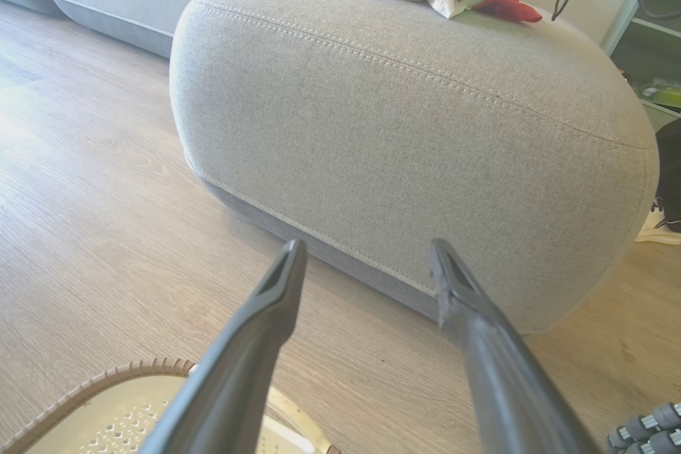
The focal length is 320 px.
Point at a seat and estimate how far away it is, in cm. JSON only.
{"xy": [385, 150], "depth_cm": 30.3}
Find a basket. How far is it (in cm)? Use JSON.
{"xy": [113, 375], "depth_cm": 21.5}
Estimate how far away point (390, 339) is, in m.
0.447
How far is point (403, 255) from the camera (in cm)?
35.9
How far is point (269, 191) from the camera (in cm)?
40.5
